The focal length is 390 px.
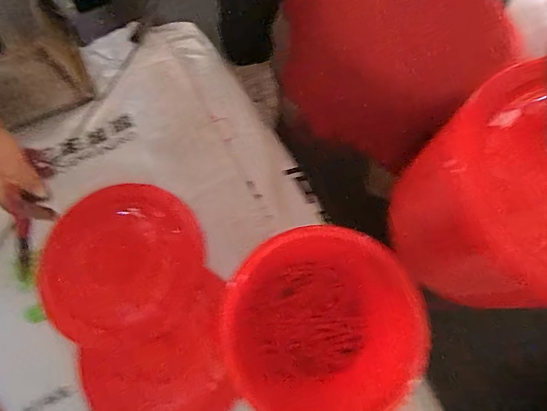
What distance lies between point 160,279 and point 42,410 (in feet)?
0.778

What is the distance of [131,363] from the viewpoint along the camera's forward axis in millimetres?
579

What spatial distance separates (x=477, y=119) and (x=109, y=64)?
59.0 cm

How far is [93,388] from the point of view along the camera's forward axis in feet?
1.832

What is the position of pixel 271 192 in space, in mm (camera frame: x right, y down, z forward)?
(-3, -22, 649)

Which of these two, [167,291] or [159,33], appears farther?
[159,33]

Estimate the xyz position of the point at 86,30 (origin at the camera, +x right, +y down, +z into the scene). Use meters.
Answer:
(-0.392, -0.365, 0.824)

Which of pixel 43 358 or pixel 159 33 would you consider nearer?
pixel 43 358

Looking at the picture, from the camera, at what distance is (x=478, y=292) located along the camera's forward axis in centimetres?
50.6

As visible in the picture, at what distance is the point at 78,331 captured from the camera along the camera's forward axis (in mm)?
573

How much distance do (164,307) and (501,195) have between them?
1.608 ft

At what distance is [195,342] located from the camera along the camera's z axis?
0.596 metres

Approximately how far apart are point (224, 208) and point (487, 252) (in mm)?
376

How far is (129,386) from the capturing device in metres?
0.567

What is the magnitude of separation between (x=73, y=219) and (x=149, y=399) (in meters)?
0.296

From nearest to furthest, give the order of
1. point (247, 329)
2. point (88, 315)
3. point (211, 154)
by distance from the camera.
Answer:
point (247, 329)
point (88, 315)
point (211, 154)

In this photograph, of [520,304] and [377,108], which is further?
[377,108]

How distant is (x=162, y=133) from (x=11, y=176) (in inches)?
11.08

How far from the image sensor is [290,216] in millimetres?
635

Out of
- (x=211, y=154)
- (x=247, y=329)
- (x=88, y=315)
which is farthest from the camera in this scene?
(x=211, y=154)

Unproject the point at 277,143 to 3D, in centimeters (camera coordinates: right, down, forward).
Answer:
(0.6, -10.7, 68.3)

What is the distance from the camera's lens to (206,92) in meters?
0.683

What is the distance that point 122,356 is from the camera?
0.579 m
